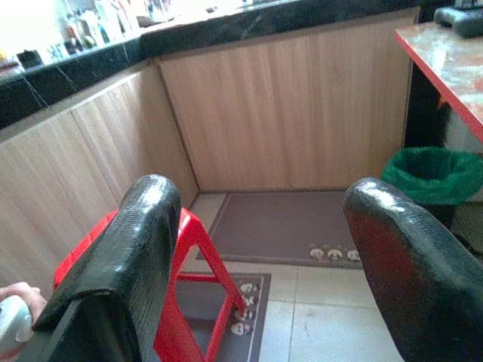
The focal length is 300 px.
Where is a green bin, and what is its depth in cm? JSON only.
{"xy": [435, 173], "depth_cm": 103.4}
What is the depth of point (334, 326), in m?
0.900
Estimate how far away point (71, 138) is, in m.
0.850
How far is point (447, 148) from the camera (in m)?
1.060
